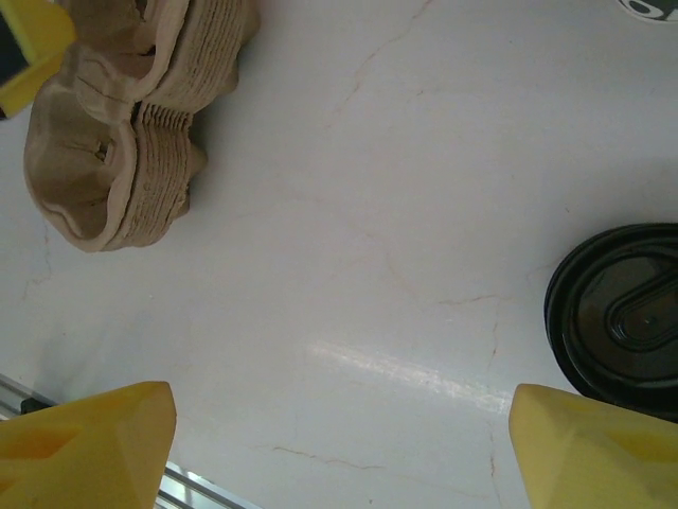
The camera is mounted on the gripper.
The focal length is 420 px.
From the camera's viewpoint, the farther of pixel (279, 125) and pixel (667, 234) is pixel (279, 125).
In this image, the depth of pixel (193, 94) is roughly 257mm.
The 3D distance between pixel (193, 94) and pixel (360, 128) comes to 107mm.
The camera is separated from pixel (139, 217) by 274mm.
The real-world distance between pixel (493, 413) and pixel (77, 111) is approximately 343mm.
